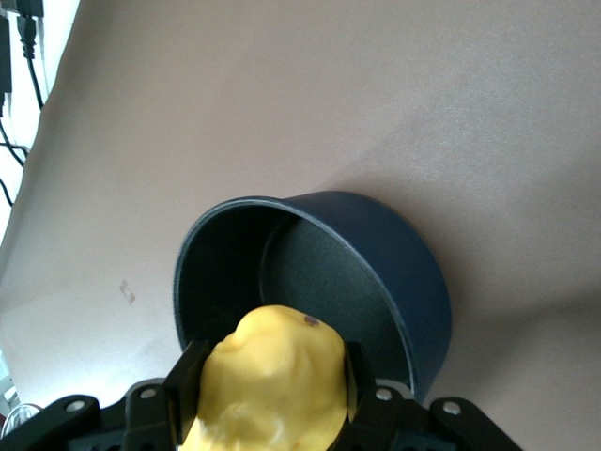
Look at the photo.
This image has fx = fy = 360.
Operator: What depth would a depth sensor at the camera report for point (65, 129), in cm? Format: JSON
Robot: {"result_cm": 45.9}
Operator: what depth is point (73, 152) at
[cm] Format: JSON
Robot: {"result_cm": 45.8}
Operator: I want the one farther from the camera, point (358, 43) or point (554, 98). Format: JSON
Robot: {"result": "point (358, 43)"}
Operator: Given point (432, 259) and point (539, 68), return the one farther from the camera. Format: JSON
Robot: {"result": "point (432, 259)"}
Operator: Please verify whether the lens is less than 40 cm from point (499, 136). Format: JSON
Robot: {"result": true}
